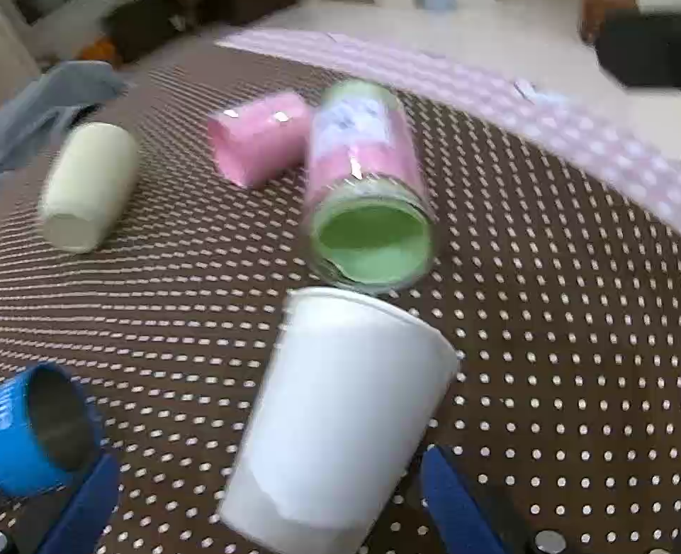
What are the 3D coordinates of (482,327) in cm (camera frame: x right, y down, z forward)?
(7.1, 2.3, 20.7)

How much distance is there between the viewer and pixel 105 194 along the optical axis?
0.313m

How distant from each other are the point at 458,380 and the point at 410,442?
0.216ft

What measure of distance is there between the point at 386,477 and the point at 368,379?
35 mm

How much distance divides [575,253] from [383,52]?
0.345 m

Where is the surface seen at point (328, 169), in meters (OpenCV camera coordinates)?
(-0.005, -0.052, 0.208)

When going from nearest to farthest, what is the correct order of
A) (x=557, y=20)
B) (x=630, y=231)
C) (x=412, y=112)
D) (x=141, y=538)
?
(x=141, y=538) → (x=630, y=231) → (x=412, y=112) → (x=557, y=20)

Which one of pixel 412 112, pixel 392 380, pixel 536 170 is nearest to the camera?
pixel 392 380

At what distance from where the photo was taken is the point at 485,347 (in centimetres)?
20.0

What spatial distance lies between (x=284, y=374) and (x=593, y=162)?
272mm

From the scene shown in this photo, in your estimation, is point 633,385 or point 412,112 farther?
point 412,112

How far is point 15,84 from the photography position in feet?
8.295

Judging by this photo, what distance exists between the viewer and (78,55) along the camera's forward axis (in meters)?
3.512

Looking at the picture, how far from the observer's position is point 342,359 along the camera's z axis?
12.6cm

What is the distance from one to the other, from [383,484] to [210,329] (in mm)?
149

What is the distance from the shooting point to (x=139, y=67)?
136.41 inches

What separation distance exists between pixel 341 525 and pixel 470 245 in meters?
0.170

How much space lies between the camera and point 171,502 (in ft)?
0.575

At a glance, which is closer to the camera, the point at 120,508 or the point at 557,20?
the point at 120,508

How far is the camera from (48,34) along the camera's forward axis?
129.86 inches

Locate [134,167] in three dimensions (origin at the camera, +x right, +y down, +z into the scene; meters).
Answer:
(-0.179, -0.104, 0.353)

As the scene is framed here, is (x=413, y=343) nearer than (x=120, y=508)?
Yes

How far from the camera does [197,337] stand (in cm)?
23.9
